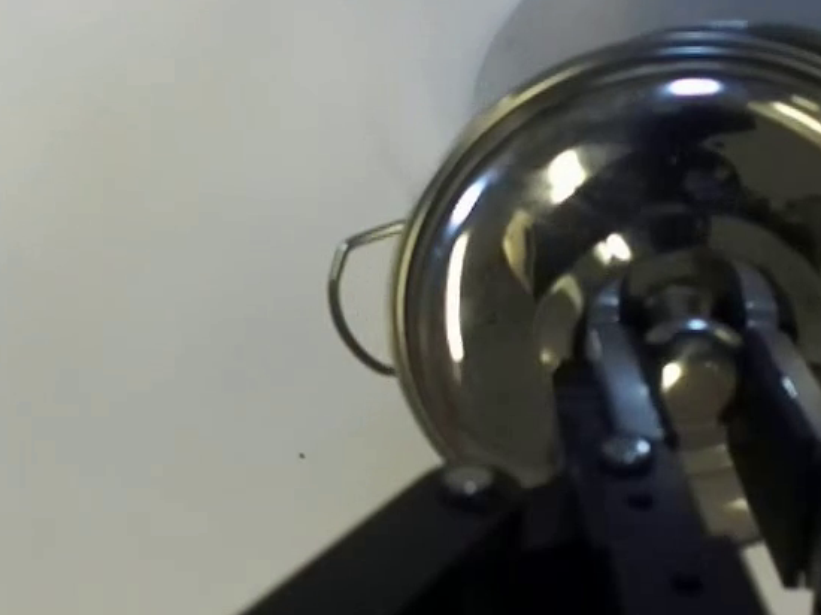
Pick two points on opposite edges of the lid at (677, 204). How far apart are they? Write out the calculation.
Physical span ≈ 6.1 cm
Endpoints: (659, 35), (703, 441)
Apparent span = sqrt((703 - 659)^2 + (441 - 35)^2) = 408 px
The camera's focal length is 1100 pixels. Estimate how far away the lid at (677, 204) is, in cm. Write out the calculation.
Distance = focal length * physical span / apparent span = 1100 * 6.1 / 408 = 16.4 cm
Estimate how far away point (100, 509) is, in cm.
32.0
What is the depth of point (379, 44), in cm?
23.7
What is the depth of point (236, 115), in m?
0.249
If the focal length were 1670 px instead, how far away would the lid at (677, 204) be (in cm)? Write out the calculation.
Distance = focal length * physical span / apparent span = 1670 * 6.1 / 408 = 25.0 cm
